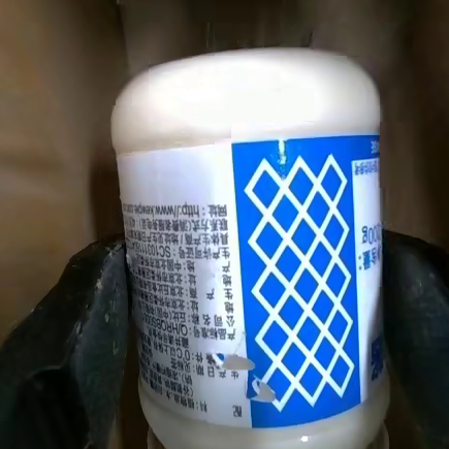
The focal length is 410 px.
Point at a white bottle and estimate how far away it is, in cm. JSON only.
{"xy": [248, 150], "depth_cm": 7.1}
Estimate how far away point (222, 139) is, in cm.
7.2
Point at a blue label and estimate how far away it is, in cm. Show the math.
Pixel: (293, 183)
Edge pixels: (305, 139), (322, 418)
Span in pixels = sqrt((322 - 305)**2 + (418 - 139)**2) = 280 px
Physical span ~ 5.1 cm
Depth = focal length * physical span / span in pixels = 410 * 5.1 / 280 = 7.5 cm
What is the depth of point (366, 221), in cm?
8.0
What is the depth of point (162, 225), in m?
0.077
